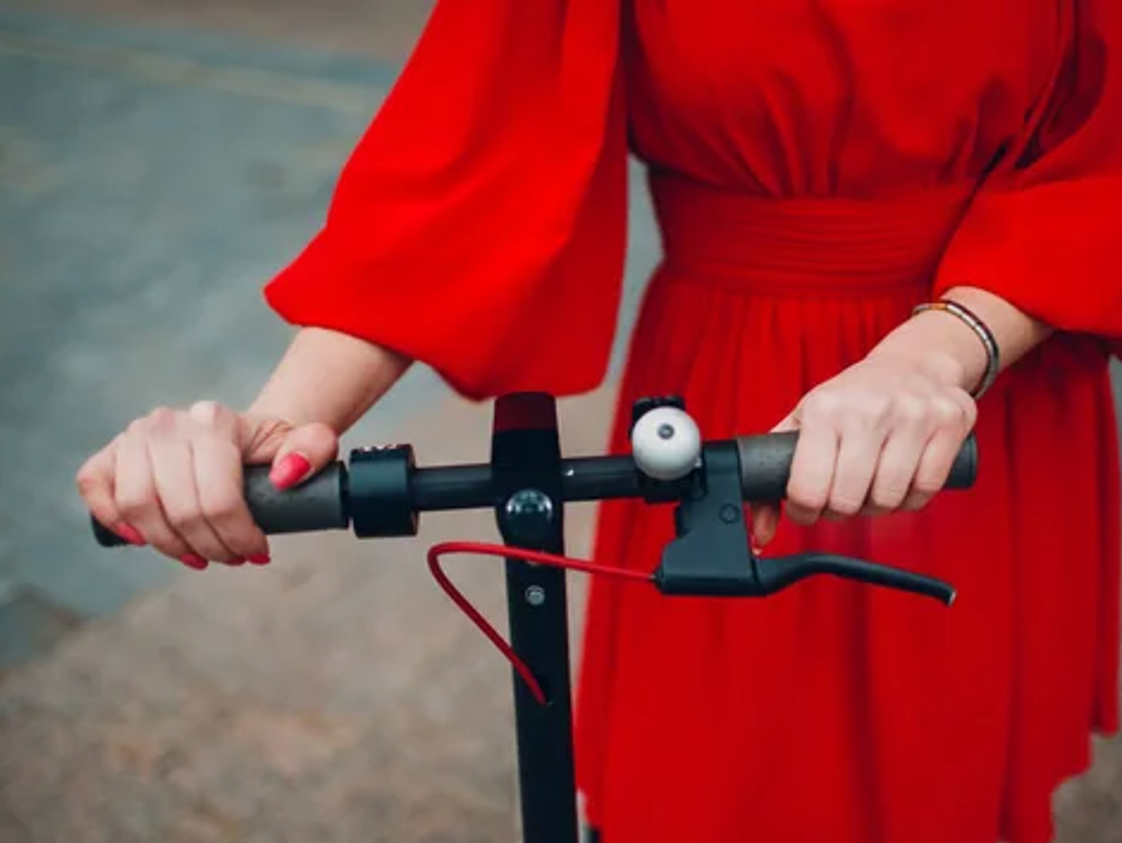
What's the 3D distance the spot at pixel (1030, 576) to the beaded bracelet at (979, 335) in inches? 10.6in
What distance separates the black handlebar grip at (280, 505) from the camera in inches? 37.2in
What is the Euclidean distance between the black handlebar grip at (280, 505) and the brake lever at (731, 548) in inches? 8.6in
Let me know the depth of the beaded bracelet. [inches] 44.7in
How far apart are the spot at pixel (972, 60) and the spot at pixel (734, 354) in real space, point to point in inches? 9.9in
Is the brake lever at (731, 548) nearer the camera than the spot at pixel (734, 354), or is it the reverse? The brake lever at (731, 548)
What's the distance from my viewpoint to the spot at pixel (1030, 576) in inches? 53.0in
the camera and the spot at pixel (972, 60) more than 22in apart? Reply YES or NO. YES
